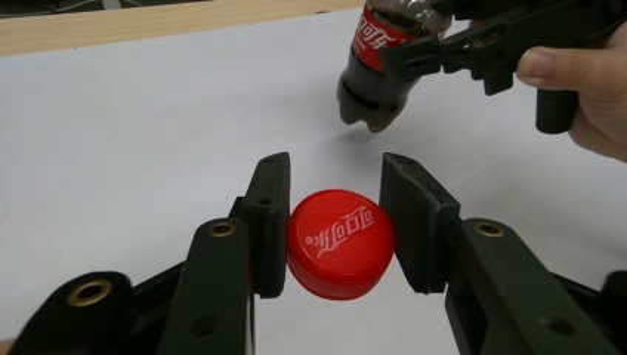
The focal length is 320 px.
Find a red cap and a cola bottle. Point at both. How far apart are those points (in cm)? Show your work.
Red cap: pixel (340, 232), depth: about 9.2 cm
Cola bottle: pixel (397, 19), depth: about 21.5 cm
Offset across the image: about 13.1 cm
Depth offset = 21.5 - 9.2 = 12.3 cm
Straight-line distance = sqrt(offset across the image^2 + depth offset^2) = sqrt(13.1^2 + 12.3^2) = 18.0 cm
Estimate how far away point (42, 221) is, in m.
0.227
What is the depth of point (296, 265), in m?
0.090
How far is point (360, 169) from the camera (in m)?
0.318
